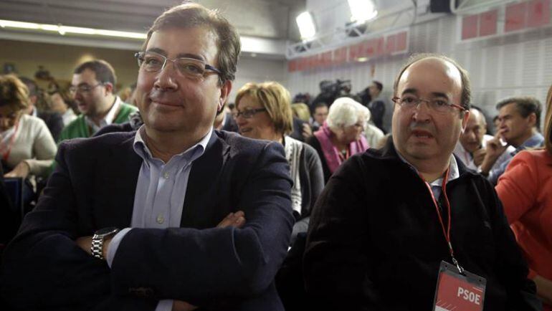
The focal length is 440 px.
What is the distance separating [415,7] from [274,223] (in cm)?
733

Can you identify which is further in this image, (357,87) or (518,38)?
(357,87)

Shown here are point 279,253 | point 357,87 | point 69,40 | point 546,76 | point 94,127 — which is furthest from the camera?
point 69,40

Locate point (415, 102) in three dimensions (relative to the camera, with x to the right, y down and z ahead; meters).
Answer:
(0.48, -0.18, 1.51)

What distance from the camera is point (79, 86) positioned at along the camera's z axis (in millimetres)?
3139

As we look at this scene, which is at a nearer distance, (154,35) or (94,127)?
(154,35)

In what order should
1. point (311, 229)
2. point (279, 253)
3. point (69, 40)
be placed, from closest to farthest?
point (279, 253) < point (311, 229) < point (69, 40)

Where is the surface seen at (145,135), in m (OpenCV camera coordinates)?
(-0.40, -0.06, 1.34)

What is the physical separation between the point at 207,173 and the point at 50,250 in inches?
17.6

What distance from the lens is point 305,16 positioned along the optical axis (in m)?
11.1

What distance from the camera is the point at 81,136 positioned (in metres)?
3.06

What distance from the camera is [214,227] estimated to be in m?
1.20

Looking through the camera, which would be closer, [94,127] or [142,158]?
[142,158]

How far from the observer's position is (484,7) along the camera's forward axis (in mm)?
5785

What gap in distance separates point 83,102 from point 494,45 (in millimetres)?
5321

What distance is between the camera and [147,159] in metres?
1.29

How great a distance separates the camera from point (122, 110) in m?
3.28

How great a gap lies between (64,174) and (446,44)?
22.4 ft

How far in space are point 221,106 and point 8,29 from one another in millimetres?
12461

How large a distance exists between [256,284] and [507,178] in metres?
1.20

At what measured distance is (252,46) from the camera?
12.6 meters

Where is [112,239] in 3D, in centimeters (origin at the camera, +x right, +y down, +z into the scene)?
(-42, 21, 112)

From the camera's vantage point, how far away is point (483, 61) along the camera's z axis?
6.25 m
